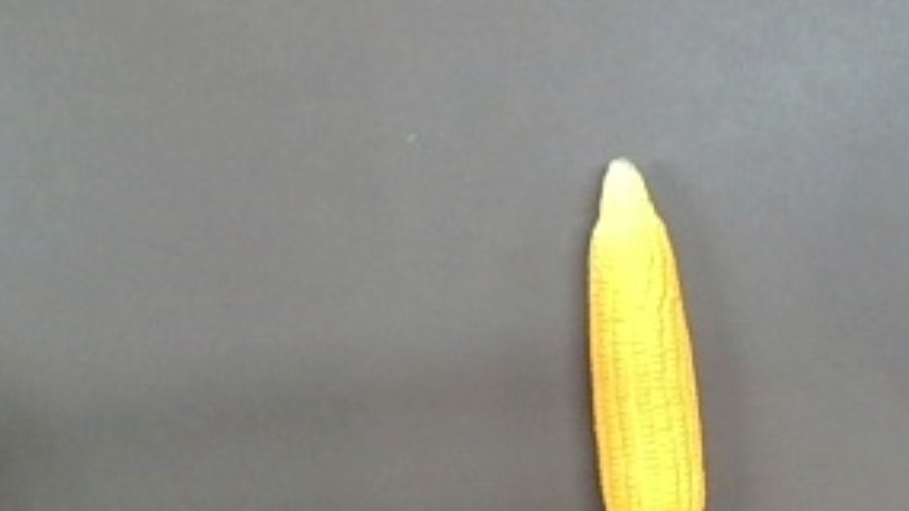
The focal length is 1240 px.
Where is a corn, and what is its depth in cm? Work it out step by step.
Position in the image: (645, 391)
Edges: (594, 378), (693, 371)
Span in the image = sqrt((693 - 594)^2 + (378 - 371)^2) = 99 px
Physical span ≈ 4.7 cm
Depth = focal length * physical span / span in the image = 1240 * 4.7 / 99 = 58.9 cm
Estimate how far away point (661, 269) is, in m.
0.581
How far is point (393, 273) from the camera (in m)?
0.619
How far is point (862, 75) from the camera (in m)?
0.604
